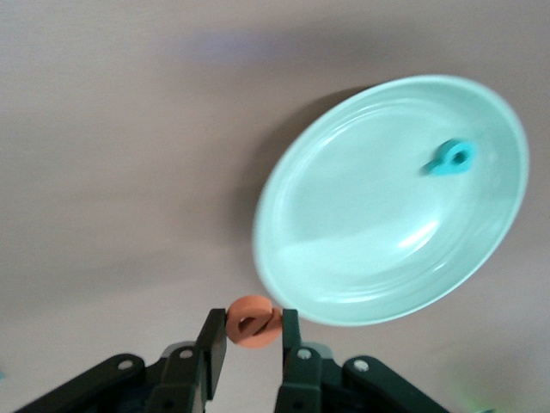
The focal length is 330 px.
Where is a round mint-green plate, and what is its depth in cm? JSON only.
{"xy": [361, 249], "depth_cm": 26.8}
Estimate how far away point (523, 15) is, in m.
0.203
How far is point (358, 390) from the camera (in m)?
0.102
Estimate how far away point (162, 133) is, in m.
0.201
